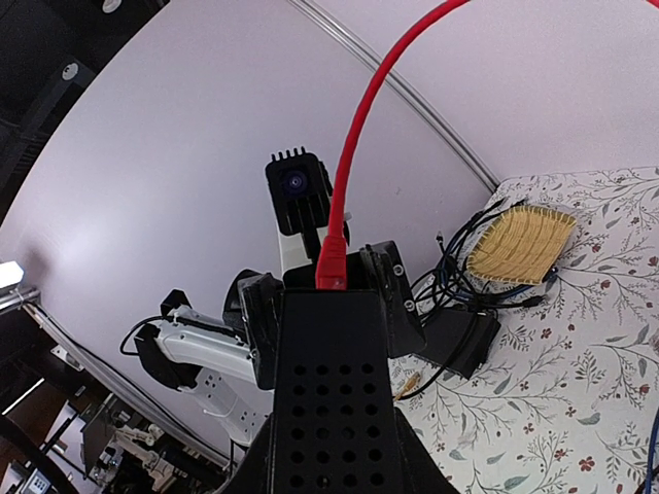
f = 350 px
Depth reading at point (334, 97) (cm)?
77.3 centimeters

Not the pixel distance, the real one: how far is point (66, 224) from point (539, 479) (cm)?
100.8 centimeters

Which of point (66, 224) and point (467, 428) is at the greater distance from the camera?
point (66, 224)

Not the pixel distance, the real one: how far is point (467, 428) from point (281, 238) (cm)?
37.0 centimeters

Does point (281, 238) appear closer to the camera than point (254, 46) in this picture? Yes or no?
yes

